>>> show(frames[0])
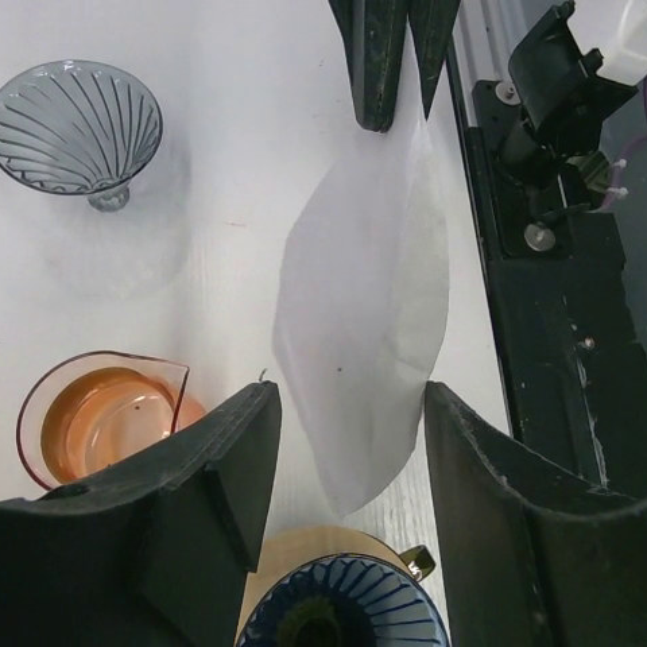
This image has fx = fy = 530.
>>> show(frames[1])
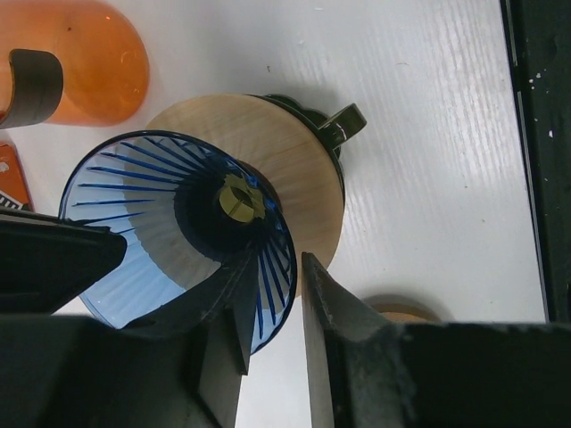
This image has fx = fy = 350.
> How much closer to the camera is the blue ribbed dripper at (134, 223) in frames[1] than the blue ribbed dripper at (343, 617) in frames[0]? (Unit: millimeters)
125 mm.
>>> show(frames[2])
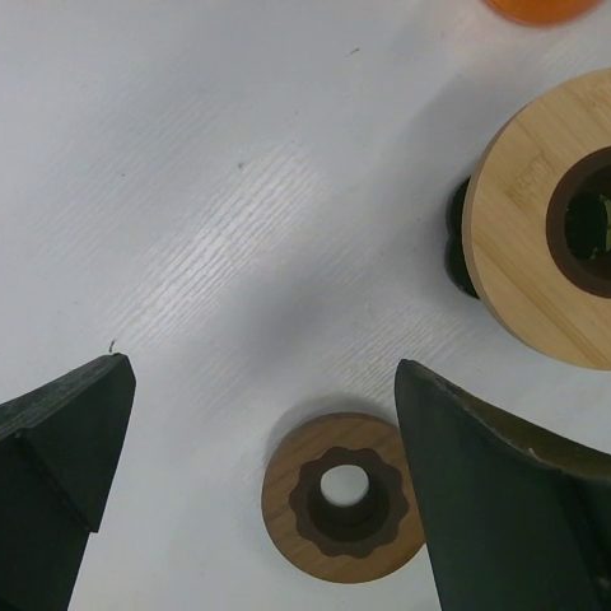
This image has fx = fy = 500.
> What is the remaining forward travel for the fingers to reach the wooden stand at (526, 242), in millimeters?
66 mm.
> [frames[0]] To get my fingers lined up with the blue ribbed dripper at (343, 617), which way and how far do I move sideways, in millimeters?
Left by 9 mm.
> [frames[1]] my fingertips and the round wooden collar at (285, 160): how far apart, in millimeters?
45 mm.
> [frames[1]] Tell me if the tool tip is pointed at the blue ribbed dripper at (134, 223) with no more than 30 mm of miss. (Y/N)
N.
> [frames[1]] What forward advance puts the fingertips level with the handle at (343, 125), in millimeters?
69 mm.
